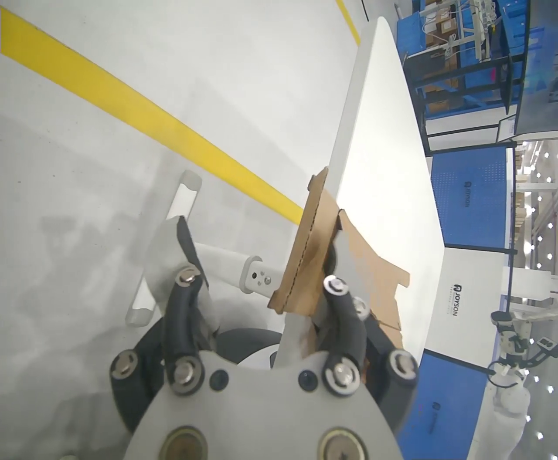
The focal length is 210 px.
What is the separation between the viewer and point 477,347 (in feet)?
7.462

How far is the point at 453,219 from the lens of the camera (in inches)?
112.25

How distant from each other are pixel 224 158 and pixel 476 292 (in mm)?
3409

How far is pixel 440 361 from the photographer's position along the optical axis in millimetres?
2475

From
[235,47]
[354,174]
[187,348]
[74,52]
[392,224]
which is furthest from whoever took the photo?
[235,47]

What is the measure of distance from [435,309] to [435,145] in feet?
8.189

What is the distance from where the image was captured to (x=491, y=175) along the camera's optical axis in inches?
104.72

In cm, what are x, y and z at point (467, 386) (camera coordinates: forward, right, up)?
(219.9, 236.0, -179.1)

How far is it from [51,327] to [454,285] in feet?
12.262

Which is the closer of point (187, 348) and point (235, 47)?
point (187, 348)

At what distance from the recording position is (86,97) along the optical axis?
49.2cm

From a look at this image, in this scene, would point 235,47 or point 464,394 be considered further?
point 464,394

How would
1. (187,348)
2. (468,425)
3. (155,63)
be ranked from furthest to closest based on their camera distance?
(468,425) > (155,63) > (187,348)

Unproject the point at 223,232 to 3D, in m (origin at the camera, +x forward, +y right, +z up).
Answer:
(0.801, -0.166, 0.005)

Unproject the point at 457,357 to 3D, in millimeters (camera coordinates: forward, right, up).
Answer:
(2373, 2346, -1515)

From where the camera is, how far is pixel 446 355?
245.8 cm

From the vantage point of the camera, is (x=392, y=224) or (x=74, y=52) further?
(x=74, y=52)

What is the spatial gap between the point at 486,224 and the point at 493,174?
75.5 cm

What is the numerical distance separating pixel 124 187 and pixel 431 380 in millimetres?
3704

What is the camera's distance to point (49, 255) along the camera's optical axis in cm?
47.3

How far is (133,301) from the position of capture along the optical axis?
0.596 meters

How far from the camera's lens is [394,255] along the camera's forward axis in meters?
0.292

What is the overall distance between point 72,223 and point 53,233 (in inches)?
1.80
